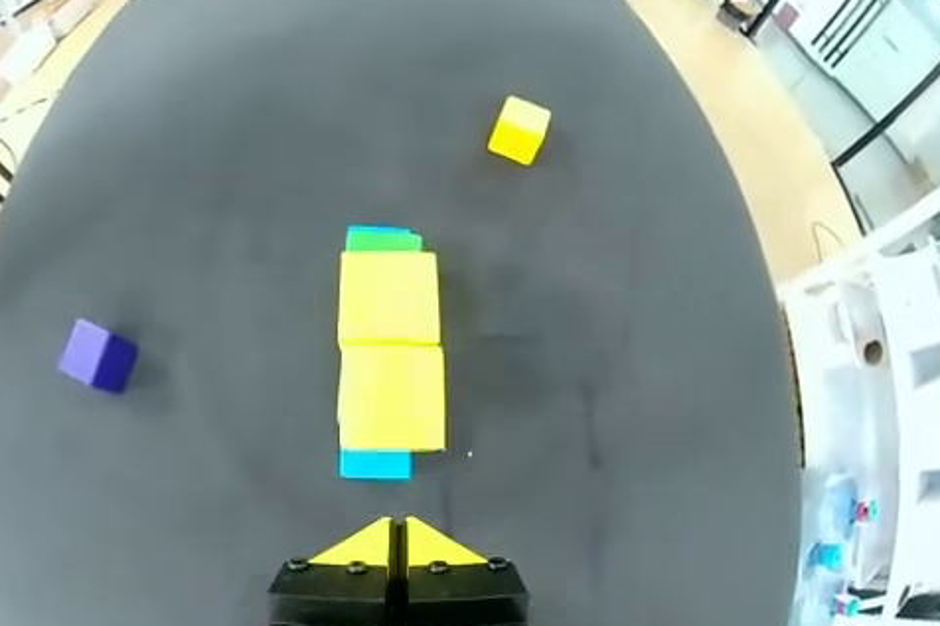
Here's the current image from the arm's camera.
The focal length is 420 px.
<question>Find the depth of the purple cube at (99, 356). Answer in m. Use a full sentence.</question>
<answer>The camera is separated from the purple cube at (99, 356) by 0.168 m.</answer>
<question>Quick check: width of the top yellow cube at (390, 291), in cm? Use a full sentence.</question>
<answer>The top yellow cube at (390, 291) has a width of 2.9 cm.</answer>
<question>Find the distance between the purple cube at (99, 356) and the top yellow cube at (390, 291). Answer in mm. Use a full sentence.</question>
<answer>The 3D distance between the purple cube at (99, 356) and the top yellow cube at (390, 291) comes to 159 mm.</answer>
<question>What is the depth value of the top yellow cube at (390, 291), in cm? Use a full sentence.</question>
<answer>The distance from the camera to the top yellow cube at (390, 291) is 12.4 cm.</answer>
